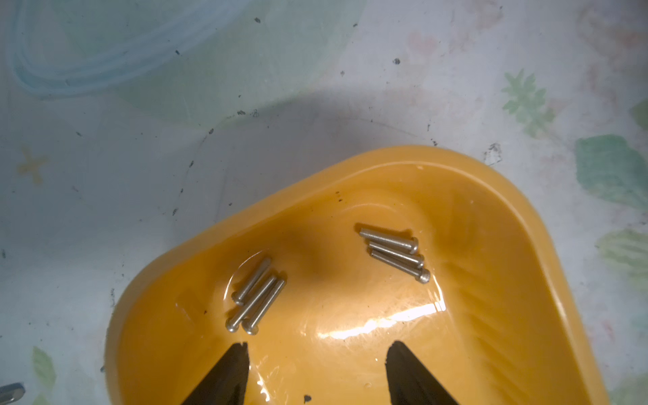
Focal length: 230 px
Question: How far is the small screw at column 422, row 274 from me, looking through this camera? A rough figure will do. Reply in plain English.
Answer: Maybe 5 inches.

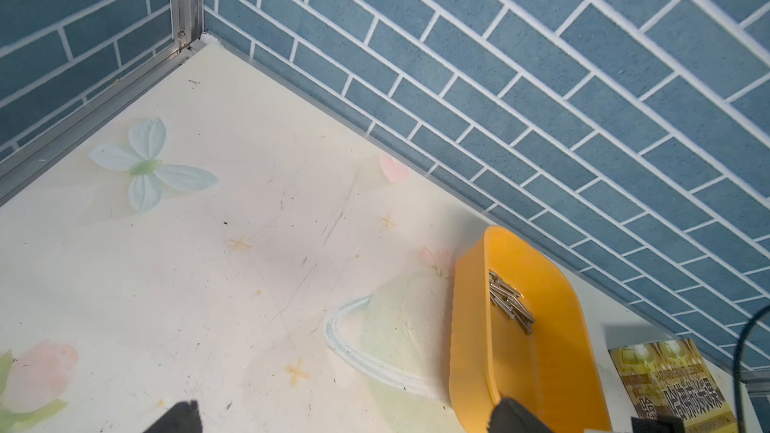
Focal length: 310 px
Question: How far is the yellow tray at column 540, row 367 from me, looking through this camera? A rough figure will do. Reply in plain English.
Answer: Maybe 16 inches.

